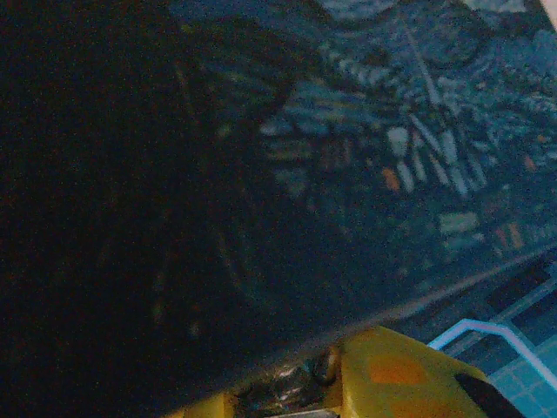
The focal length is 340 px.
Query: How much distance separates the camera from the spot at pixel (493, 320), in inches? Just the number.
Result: 24.0
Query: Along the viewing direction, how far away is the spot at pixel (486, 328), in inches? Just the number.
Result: 24.1
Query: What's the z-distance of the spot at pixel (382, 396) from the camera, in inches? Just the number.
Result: 2.2
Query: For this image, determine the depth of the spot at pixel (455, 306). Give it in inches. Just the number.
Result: 25.5
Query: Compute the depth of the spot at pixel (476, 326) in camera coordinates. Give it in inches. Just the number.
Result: 24.5
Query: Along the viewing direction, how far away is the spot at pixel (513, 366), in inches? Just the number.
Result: 22.8
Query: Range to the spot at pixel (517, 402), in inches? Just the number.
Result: 22.3
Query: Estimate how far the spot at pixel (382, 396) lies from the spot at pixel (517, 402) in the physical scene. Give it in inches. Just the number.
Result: 27.8
